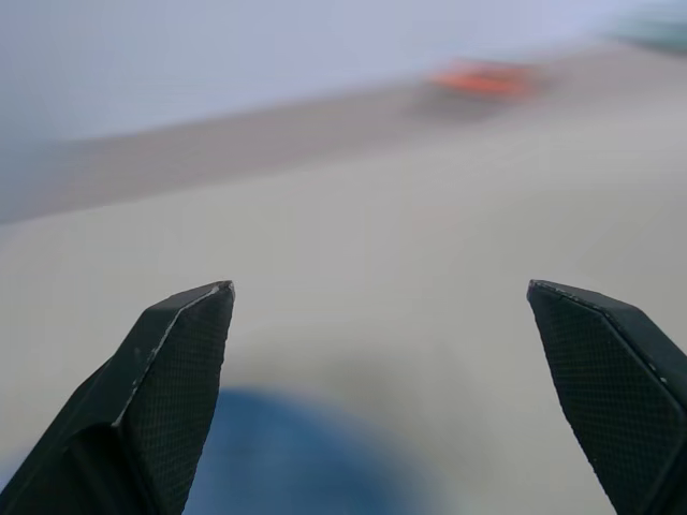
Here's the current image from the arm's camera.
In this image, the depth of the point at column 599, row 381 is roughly 7.4 centimeters.
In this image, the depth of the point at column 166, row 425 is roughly 6.6 centimeters.
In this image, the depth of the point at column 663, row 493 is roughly 6.0 centimeters.
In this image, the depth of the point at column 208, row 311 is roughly 8.7 centimeters.
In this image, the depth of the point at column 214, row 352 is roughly 9.0 centimeters.
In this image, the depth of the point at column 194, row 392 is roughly 7.8 centimeters.
